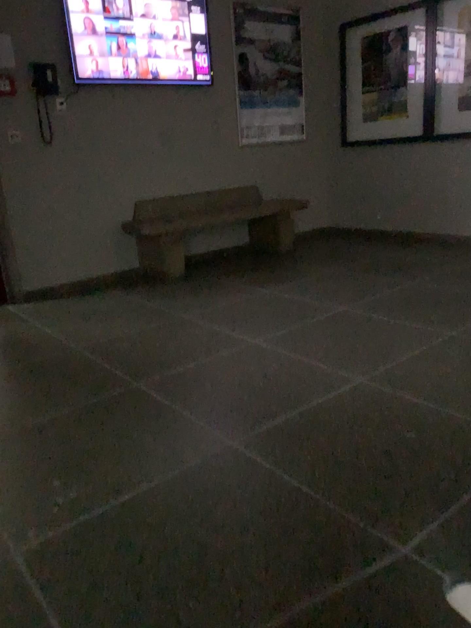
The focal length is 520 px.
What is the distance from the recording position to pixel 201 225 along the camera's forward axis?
4180 millimetres

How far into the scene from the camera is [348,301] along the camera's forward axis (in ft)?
10.4

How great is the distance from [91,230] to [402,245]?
8.86ft

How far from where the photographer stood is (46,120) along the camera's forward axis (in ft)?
12.3

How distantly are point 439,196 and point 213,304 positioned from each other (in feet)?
8.15

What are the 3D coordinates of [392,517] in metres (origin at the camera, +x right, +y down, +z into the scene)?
(0.41, 0.55, 1.37)

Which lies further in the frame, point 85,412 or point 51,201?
point 51,201

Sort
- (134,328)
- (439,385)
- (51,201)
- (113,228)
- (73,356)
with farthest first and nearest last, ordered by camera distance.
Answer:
1. (113,228)
2. (51,201)
3. (134,328)
4. (73,356)
5. (439,385)

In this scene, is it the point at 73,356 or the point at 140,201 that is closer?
the point at 73,356

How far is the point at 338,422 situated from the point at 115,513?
2.71 ft

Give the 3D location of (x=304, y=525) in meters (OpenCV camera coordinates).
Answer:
(0.18, 0.57, 1.36)

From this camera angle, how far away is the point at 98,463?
1714 mm

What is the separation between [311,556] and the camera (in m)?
1.26

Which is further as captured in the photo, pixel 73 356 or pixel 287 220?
pixel 287 220

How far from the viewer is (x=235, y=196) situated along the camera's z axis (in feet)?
15.4

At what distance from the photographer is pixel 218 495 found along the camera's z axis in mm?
1500

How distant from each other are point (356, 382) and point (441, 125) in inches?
126

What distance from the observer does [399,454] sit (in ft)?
5.38

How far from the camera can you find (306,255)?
4.66 meters

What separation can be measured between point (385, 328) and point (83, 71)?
288 cm

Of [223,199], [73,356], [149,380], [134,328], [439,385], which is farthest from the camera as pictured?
[223,199]

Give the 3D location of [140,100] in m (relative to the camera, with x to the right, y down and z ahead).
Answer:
(-0.76, -1.65, 4.18)

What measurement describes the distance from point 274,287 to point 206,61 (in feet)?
7.17
